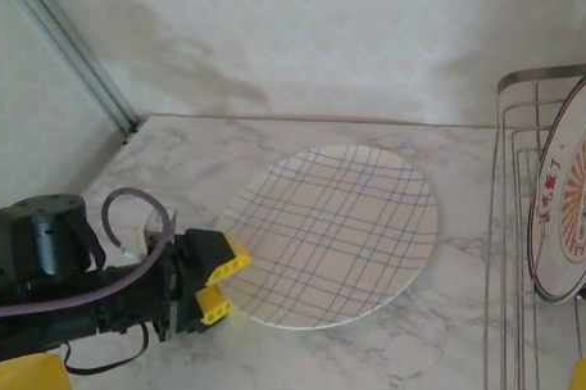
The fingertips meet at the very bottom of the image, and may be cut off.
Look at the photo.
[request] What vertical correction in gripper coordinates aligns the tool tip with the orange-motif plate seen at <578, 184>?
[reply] 9.0 cm down
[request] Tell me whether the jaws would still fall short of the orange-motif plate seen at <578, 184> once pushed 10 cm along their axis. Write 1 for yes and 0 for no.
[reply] 1
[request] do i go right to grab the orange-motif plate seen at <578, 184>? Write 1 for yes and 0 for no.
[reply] 1
